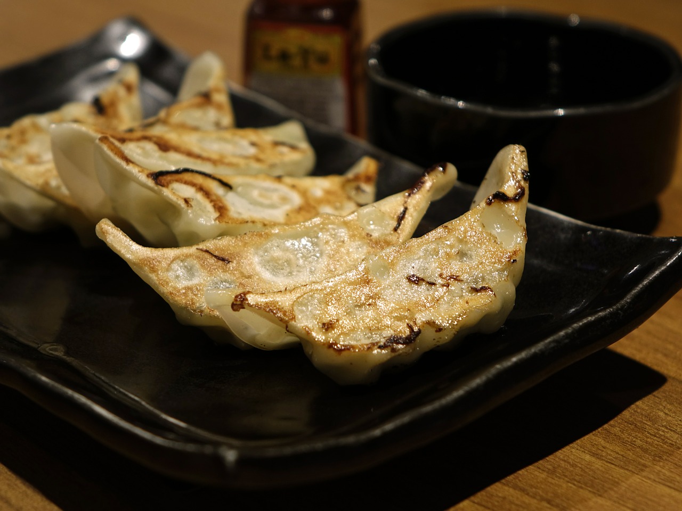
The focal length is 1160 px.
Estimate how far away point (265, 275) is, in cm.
28.2
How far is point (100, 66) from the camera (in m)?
0.431
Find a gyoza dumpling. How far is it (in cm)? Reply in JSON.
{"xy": [274, 251], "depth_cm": 28.6}
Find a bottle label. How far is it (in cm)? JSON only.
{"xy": [301, 68], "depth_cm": 40.1}
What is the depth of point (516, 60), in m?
0.405
